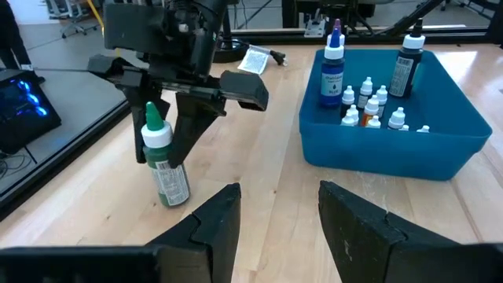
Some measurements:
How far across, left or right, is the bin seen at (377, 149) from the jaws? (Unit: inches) Probably 5.1 in to the right.
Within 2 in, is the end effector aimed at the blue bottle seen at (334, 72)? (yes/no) No
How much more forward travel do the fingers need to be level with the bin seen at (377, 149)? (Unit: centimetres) Around 17.0 cm forward.
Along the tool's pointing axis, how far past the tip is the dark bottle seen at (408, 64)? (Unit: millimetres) 337 mm or so.
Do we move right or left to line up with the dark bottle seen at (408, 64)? My answer: right.
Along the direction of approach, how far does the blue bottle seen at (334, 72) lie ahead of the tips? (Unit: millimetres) 313 mm.
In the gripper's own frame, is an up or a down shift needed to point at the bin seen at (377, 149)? In gripper coordinates, the vertical direction toward the bin seen at (377, 149) is down.
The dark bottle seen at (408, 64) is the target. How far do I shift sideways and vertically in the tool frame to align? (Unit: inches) Go 9.5 in to the right and 1.4 in up.
